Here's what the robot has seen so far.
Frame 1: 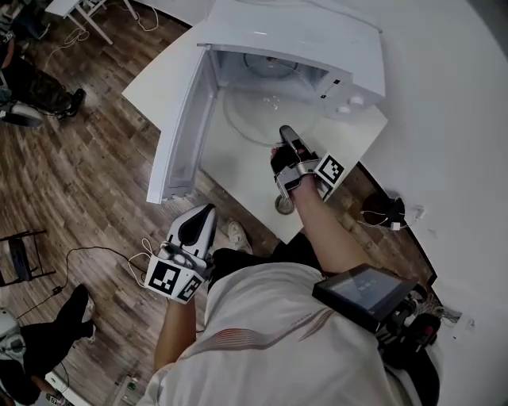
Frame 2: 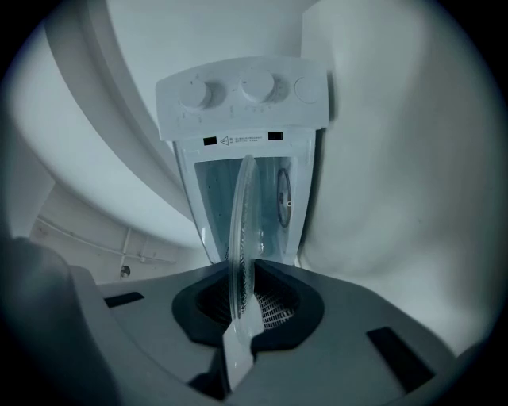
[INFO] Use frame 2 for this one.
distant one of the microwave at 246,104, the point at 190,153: the point at 190,153
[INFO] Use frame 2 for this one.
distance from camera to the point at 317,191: 0.212 m
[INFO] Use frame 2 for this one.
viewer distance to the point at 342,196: 0.142 m
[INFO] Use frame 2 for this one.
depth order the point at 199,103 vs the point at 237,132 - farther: the point at 237,132
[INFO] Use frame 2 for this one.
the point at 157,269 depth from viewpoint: 2.248 m
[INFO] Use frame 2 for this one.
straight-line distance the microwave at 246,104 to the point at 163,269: 3.843 m
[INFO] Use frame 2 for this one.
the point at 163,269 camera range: 2.466 m
